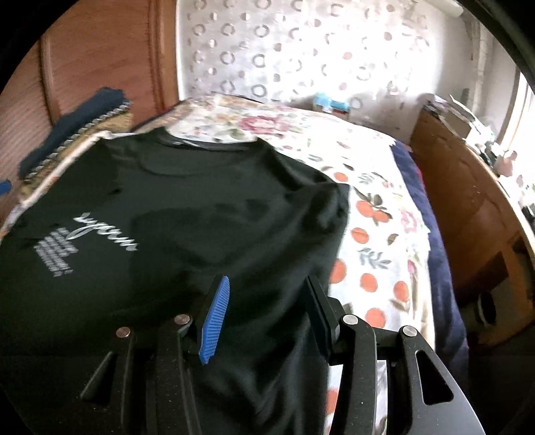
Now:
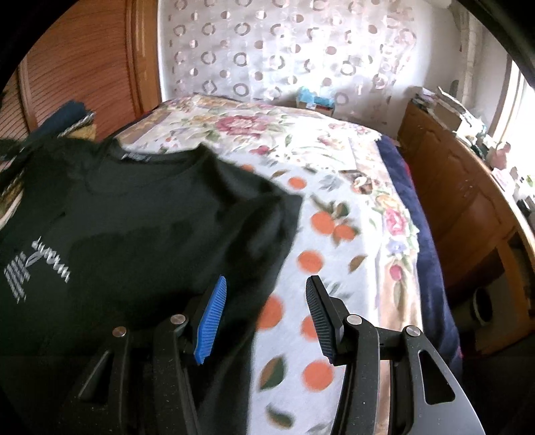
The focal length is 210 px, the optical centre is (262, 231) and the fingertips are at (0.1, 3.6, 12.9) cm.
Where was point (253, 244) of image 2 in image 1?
[322, 218]
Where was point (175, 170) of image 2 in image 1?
[235, 158]
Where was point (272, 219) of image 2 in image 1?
[333, 200]
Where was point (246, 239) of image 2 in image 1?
[316, 214]
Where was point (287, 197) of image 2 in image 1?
[340, 185]
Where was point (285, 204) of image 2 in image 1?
[340, 190]
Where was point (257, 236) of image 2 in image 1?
[324, 212]
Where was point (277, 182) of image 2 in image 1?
[326, 174]
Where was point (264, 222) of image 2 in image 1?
[327, 201]
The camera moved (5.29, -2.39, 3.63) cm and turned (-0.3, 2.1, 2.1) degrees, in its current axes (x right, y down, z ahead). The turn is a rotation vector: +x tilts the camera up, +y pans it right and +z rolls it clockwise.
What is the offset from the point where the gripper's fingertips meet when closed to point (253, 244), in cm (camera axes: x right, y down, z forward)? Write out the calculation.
Same point in image 1: (322, 218)
Lens distortion: small
Without the rotation = (322, 218) rotated by (0.3, -2.1, -2.1) degrees = (313, 215)
Shift in x = 313 - 253 = 60 px
Pixels from centre = 313 - 262 = 51 px
Depth = (focal length · move right - pixels from centre · move ahead) / shift = (210 · 5.29 - 51 · 3.63) / 60 = (1110.9 - 185.13) / 60 = 925.77 / 60 = 15.4 cm
Right of the camera = (x - centre x) · depth / focal length = (253 - 262) · 15.4 / 210 = -0.7 cm
Down from the camera = (y - centre y) · depth / focal length = (244 - 231) · 15.4 / 210 = 1.0 cm
From the fingertips = (right, down, depth) - fingertips = (-0.7, 1.0, 15.4) - (0.1, 3.6, 12.9) = (-0.8, -2.6, 2.5) cm
Is that point where the fingertips would close? no
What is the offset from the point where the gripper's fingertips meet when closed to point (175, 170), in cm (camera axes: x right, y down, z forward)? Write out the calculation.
Same point in image 1: (235, 158)
Lens distortion: too large to triangulate
Depth by eye ≈ 22.1 cm
Right of the camera ≈ -10.1 cm
Down from the camera ≈ -7.0 cm
From the fingertips = (right, down, depth) - fingertips = (-10.1, -7.0, 22.1) - (0.1, 3.6, 12.9) = (-10.2, -10.6, 9.2) cm
Is that point where the fingertips would close? no
